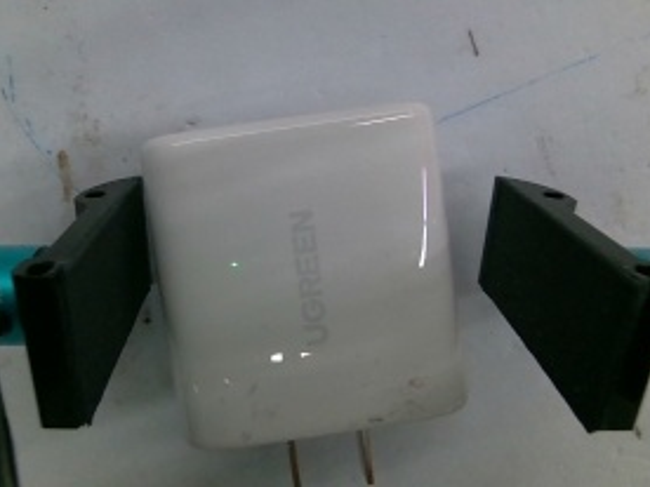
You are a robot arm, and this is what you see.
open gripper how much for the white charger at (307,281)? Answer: 4.8 centimetres
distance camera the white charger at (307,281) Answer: 8.5 centimetres
